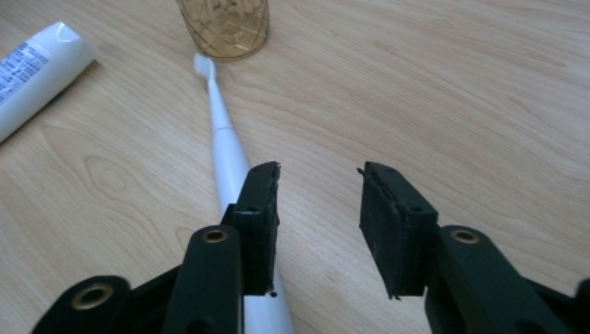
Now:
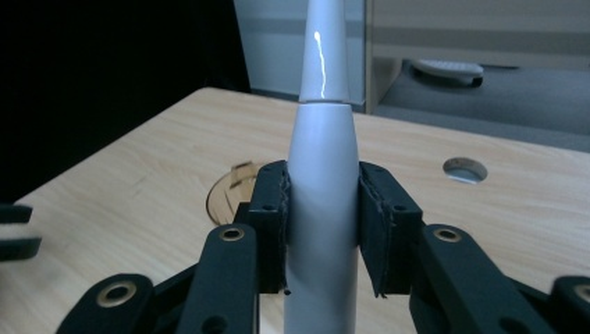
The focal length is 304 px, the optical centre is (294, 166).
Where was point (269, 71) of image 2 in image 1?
out of view
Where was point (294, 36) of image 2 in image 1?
out of view
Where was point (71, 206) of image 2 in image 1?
out of view
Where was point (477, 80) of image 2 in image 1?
out of view
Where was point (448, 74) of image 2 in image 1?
out of view
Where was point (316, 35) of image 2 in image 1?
out of view
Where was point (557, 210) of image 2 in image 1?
[558, 14]
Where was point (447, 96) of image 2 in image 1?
out of view
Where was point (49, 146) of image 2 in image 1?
out of view
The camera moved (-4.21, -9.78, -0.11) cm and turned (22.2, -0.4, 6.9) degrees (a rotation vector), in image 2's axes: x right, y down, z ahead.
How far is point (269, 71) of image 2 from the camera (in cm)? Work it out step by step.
Same point in image 1: out of view, so can't triangulate
Depth by eye ≈ 168.1 cm
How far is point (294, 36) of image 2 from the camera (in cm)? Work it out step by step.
Same point in image 1: out of view, so can't triangulate
Depth by eye ≈ 149.1 cm
